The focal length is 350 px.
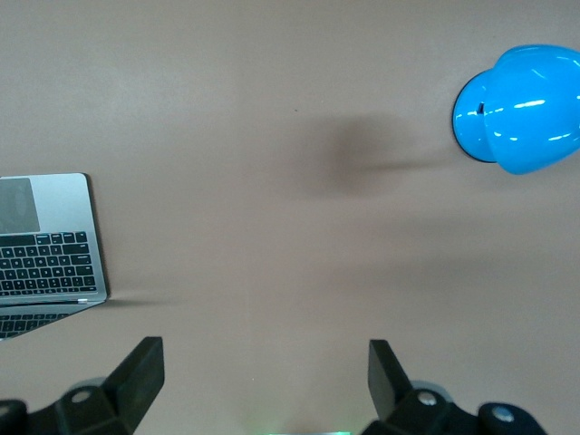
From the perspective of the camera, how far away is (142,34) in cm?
50.4

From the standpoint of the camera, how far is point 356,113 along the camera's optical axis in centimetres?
53.5

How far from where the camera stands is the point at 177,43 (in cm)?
50.8

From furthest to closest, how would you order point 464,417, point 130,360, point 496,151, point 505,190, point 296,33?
point 505,190 > point 296,33 > point 496,151 > point 130,360 > point 464,417

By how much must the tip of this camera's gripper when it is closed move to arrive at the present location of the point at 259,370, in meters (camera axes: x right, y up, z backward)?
(-0.047, -0.209, -0.456)

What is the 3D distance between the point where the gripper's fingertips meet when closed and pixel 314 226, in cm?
41.1

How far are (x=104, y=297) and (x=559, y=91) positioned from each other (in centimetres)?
65.8

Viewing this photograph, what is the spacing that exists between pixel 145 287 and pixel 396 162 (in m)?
0.458

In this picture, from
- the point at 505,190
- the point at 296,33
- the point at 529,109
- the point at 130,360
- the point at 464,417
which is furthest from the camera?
the point at 505,190

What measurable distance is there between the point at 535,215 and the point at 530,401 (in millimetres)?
358

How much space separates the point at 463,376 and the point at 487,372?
0.044 m

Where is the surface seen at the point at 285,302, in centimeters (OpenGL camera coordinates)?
(-1.1, -14.1, -59.5)

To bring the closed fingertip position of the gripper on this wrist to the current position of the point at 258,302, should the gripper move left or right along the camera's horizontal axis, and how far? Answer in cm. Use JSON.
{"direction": "left", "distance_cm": 4.6}

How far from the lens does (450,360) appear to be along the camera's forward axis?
627 mm

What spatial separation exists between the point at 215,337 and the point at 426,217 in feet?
1.344

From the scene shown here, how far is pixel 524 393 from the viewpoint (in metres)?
0.645

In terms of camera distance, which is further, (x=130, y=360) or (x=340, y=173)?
(x=340, y=173)

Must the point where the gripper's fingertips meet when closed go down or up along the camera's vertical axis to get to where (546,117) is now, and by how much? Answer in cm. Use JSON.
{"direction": "up", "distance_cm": 15.1}

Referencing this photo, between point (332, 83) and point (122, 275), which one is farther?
point (122, 275)

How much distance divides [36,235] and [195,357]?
32.6 cm

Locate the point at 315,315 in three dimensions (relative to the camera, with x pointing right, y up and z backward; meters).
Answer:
(0.040, -0.166, -0.601)

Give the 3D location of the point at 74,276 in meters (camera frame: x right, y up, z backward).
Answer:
(-0.355, -0.095, -0.568)

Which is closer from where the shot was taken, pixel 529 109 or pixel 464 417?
pixel 464 417

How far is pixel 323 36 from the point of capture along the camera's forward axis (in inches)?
20.14

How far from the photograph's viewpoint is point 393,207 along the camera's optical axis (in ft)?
1.857

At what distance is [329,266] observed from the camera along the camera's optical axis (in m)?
0.584

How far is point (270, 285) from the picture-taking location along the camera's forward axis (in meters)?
0.587
